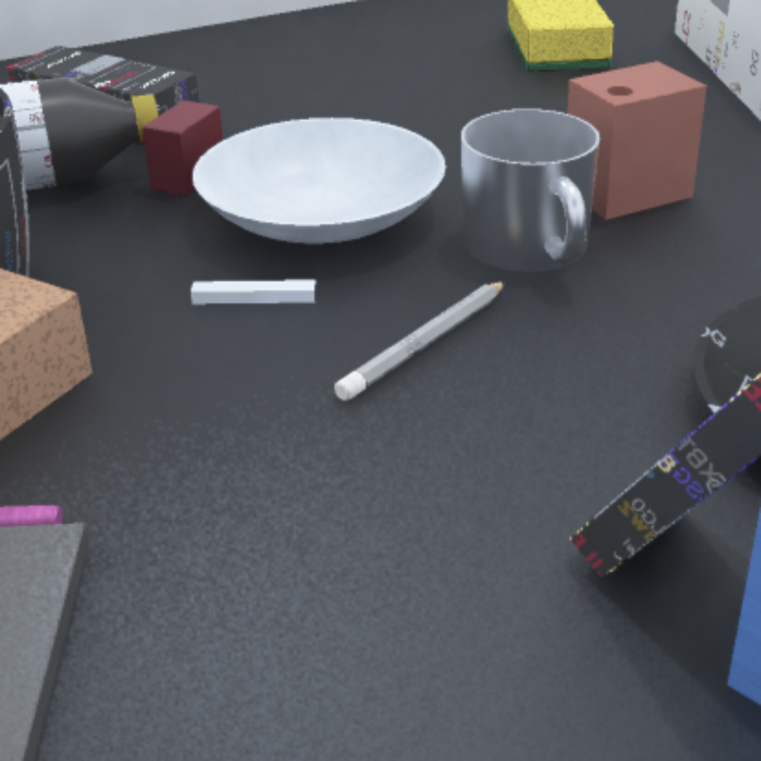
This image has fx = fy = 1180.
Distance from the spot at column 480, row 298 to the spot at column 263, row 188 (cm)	18.1
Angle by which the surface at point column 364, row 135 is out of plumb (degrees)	36
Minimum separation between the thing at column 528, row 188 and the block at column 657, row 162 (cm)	1.8
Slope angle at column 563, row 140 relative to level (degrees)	88
